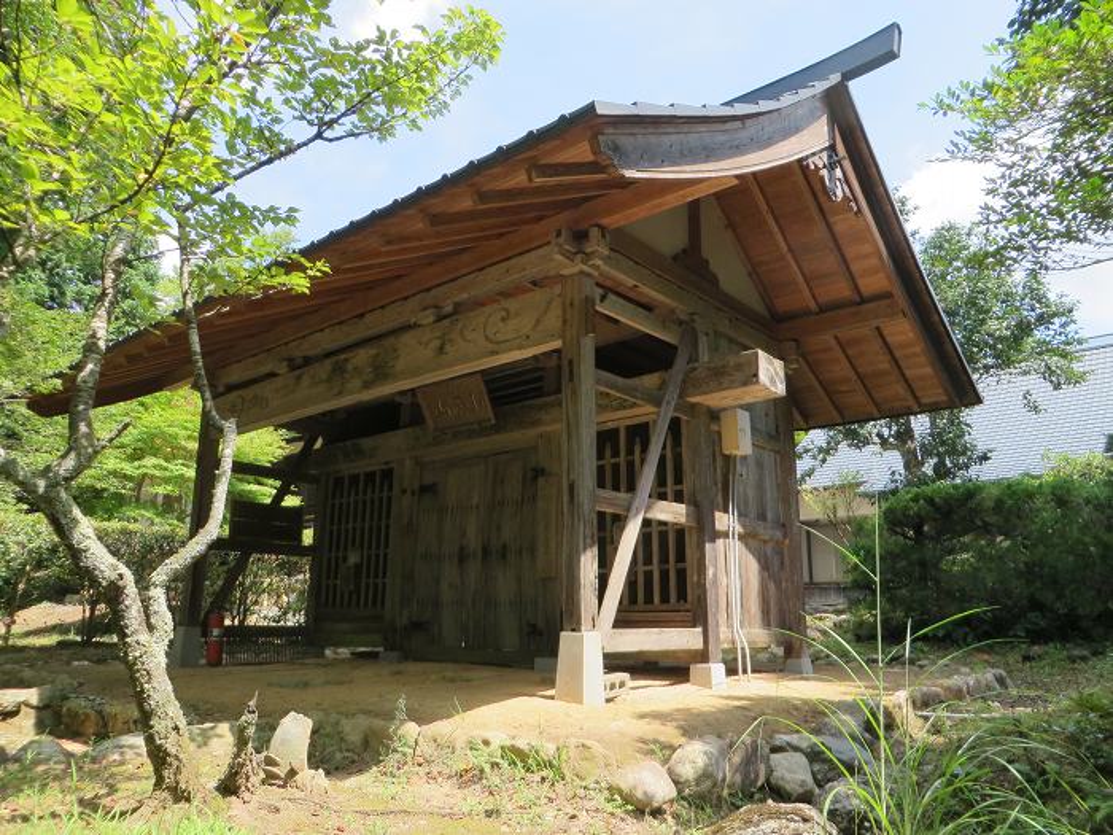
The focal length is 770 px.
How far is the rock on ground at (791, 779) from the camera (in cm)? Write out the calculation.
Edges: (792, 751), (792, 801)
Physical span: about 25.0 cm
Span in the image = 801 - 751 = 50 px
Depth = focal length * physical span / span in the image = 770 * 25.0 / 50 = 385.0 cm
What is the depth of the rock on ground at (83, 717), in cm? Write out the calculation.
Edges: (60, 717), (107, 717)
Physical span: about 31.1 cm
Span in the image = 107 - 60 = 47 px
Depth = focal length * physical span / span in the image = 770 * 31.1 / 47 = 509.5 cm
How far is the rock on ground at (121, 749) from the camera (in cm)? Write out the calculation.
Edges: (89, 754), (145, 745)
Physical span: about 29.1 cm
Span in the image = sqrt((145 - 89)^2 + (754 - 745)^2) = 57 px
Depth = focal length * physical span / span in the image = 770 * 29.1 / 57 = 393.1 cm
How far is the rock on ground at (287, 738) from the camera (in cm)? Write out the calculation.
Edges: (295, 711), (295, 771)
Physical span: about 29.5 cm
Span in the image = 771 - 711 = 60 px
Depth = focal length * physical span / span in the image = 770 * 29.5 / 60 = 378.6 cm
